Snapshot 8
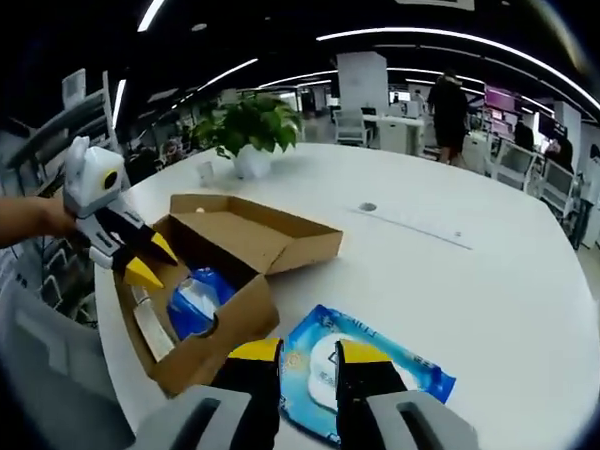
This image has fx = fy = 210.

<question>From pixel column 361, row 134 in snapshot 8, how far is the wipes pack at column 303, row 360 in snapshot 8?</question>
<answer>approx. 3276 millimeters</answer>
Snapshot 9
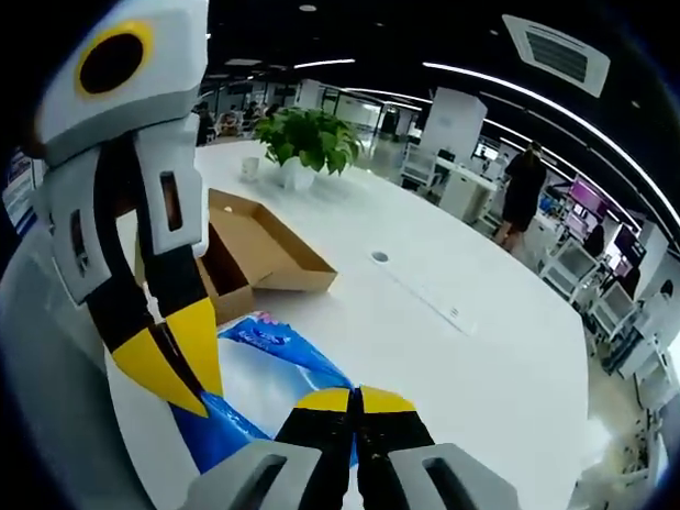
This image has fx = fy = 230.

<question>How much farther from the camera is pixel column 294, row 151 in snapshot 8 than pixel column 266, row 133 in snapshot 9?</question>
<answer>367 millimeters</answer>
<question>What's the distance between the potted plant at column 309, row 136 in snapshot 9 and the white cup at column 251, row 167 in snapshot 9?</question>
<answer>approx. 287 millimeters</answer>
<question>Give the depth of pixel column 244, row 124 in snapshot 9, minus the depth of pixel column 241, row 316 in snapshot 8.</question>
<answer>4783 millimeters</answer>
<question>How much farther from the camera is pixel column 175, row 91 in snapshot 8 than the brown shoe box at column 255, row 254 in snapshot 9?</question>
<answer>3981 millimeters</answer>
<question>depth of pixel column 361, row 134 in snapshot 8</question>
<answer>approx. 2922 millimeters</answer>
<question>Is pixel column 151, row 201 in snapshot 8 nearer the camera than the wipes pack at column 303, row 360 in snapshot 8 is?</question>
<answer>nope</answer>
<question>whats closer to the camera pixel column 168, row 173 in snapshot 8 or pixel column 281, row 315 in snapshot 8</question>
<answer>pixel column 281, row 315 in snapshot 8</answer>
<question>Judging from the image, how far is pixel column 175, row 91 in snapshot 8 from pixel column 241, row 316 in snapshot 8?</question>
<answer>approx. 6707 millimeters</answer>
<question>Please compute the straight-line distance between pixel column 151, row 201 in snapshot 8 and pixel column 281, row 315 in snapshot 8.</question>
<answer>approx. 845 millimeters</answer>
